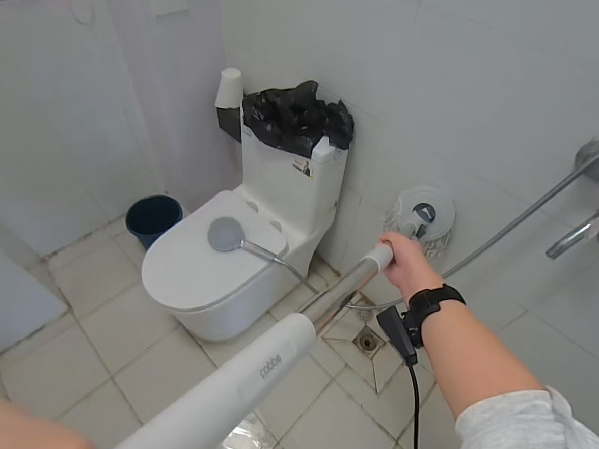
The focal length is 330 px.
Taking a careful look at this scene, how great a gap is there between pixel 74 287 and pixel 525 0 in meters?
1.803

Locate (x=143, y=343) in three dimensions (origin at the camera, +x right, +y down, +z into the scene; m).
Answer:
(-0.649, 0.495, 1.367)

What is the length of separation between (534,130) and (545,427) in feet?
2.172

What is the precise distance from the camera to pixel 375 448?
1.134 m

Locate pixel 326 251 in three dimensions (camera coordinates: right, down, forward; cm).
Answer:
(11.9, 12.1, 146.2)

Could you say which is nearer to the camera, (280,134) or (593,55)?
(593,55)

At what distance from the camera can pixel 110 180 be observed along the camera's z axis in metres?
1.540

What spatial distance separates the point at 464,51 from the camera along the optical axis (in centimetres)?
72.7

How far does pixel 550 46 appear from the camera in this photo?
630 mm

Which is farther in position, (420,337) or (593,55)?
(593,55)

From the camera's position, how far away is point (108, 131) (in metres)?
1.416

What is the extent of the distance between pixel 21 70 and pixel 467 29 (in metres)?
1.375

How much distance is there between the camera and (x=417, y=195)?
92.5 centimetres

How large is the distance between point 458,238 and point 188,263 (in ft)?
2.856

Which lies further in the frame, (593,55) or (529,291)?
(529,291)

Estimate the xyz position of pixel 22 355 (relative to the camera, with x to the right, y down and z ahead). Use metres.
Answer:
(-1.061, 0.500, 1.257)

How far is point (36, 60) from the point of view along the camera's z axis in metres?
1.126

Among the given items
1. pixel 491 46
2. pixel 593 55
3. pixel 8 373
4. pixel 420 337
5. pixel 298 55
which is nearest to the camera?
pixel 420 337

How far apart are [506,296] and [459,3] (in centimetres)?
75.4

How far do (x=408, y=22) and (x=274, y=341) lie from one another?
81.2 cm

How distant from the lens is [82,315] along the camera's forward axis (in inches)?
54.10

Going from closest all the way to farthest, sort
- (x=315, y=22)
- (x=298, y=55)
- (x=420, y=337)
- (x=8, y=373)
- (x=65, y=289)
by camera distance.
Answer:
(x=420, y=337) < (x=315, y=22) < (x=298, y=55) < (x=8, y=373) < (x=65, y=289)

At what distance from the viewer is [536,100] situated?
677 millimetres
